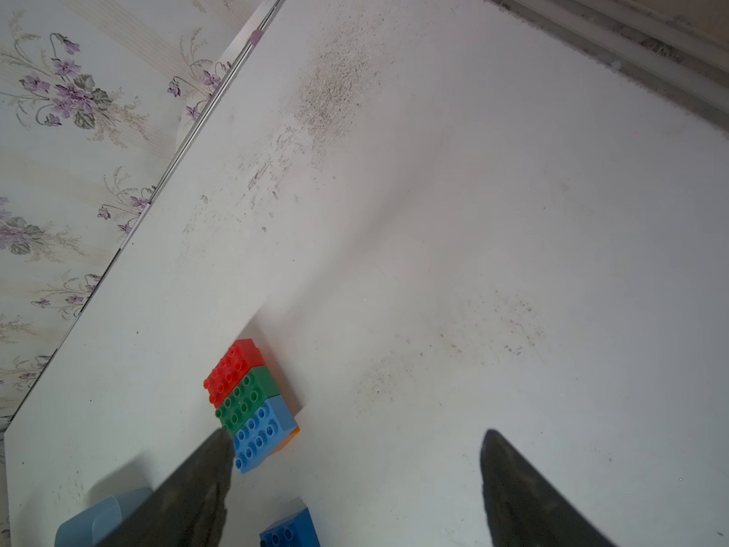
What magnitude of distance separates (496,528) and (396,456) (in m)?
0.18

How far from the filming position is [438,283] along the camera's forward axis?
25.7cm

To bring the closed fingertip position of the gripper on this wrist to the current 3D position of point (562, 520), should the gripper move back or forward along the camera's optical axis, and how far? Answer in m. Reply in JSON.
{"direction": "back", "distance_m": 0.028}

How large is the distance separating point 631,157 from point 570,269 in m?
0.08

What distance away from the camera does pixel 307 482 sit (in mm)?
287

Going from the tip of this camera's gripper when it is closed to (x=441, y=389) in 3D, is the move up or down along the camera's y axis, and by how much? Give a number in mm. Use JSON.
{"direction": "down", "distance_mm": 35}

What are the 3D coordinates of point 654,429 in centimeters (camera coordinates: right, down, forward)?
(17.1, 8.6, 19.1)

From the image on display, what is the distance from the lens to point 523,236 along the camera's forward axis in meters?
0.23

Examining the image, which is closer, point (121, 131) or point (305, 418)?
point (305, 418)

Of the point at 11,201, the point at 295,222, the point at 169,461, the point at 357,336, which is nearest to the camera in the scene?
the point at 357,336

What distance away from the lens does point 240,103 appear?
1.350ft

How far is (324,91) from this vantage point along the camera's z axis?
345 mm

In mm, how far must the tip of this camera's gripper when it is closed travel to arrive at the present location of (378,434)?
186

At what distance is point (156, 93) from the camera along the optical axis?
1.433ft

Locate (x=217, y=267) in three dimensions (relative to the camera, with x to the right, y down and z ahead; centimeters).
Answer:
(-19.1, -0.7, 38.6)

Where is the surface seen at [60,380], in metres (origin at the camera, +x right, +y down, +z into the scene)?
(-0.575, 0.188, 0.549)

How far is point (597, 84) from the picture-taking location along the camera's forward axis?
227 millimetres

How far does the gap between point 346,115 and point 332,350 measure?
0.23 metres

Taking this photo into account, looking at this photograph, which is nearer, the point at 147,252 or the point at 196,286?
the point at 196,286

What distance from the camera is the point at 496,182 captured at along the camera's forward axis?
24.8 cm

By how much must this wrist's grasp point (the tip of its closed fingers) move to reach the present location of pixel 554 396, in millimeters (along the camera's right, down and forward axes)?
(132, 27, 118)

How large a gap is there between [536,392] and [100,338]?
0.64 m

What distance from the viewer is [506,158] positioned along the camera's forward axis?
0.811ft

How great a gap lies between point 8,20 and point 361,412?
0.54m

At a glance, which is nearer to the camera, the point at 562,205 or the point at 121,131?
the point at 562,205

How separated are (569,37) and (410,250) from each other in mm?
193

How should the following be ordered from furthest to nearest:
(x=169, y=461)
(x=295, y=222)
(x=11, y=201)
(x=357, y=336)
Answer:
(x=11, y=201)
(x=169, y=461)
(x=295, y=222)
(x=357, y=336)
